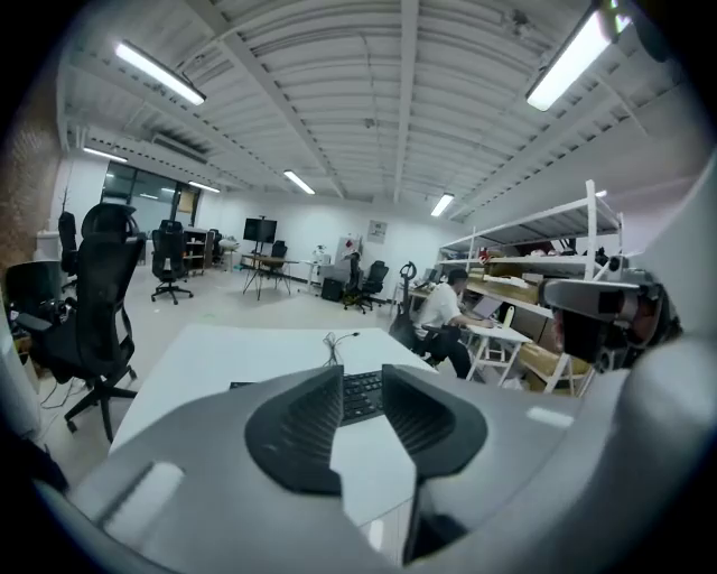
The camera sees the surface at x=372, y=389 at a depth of 36cm.
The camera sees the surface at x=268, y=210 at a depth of 452cm.
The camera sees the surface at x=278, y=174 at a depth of 373cm.
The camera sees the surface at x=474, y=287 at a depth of 204cm.
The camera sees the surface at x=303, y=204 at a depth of 451cm.
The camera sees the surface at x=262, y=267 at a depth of 464cm.
